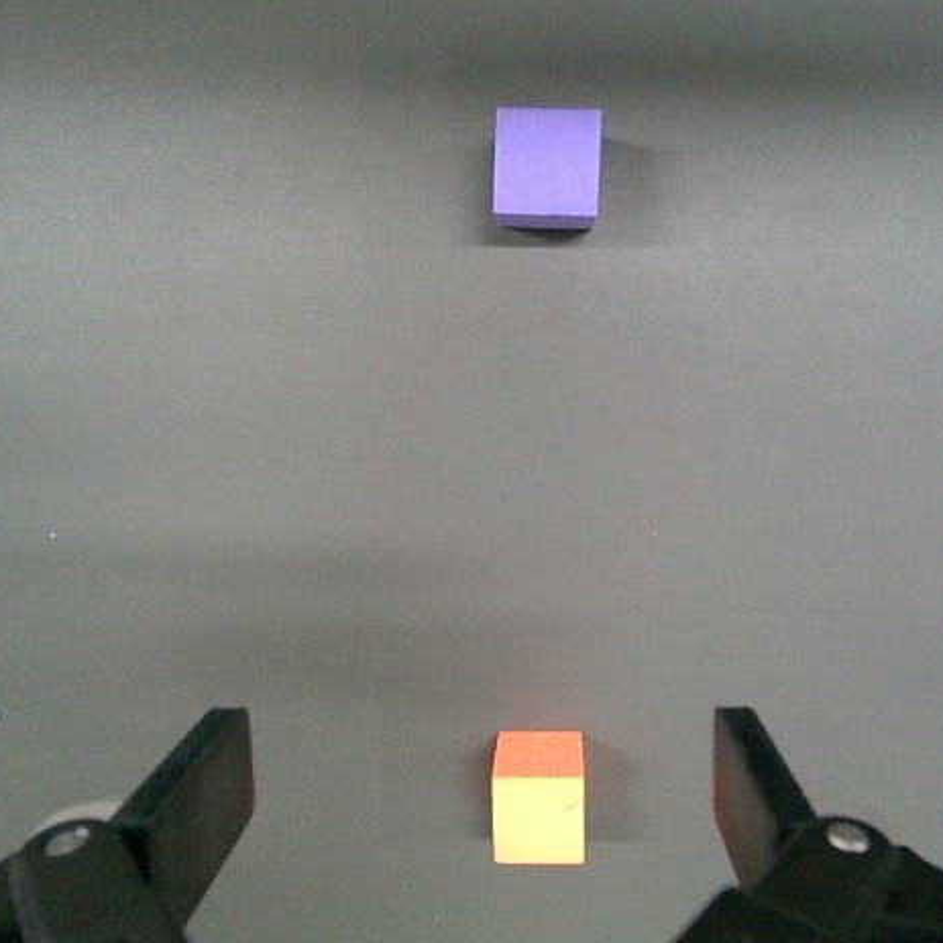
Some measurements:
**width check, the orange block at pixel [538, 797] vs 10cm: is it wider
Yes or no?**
no

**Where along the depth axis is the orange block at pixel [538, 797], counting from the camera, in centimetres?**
Roughly 50.9cm from the viewpoint.

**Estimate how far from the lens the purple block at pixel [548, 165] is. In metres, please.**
0.454m from the camera.

